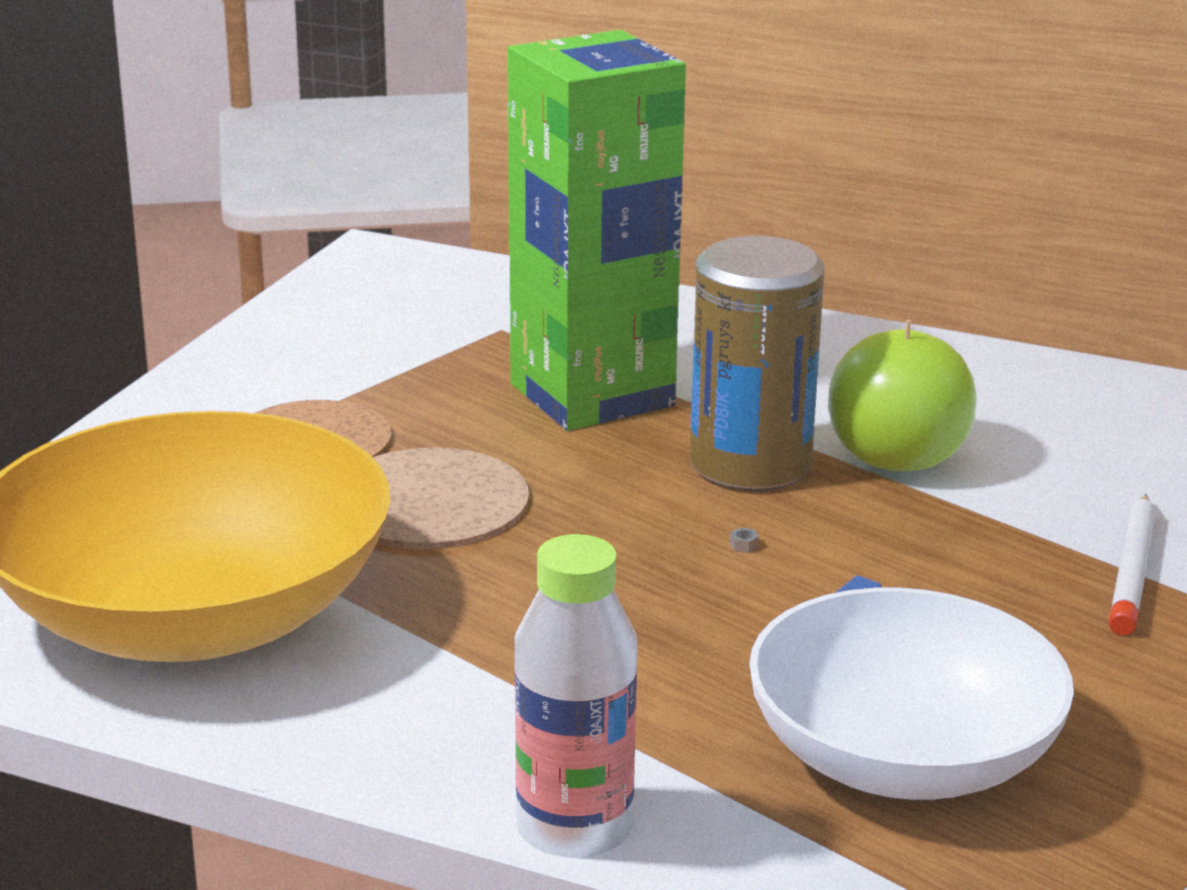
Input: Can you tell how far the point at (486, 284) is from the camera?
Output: ~1370 mm
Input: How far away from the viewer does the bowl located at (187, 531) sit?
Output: ~1060 mm
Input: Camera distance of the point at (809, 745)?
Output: ~859 mm
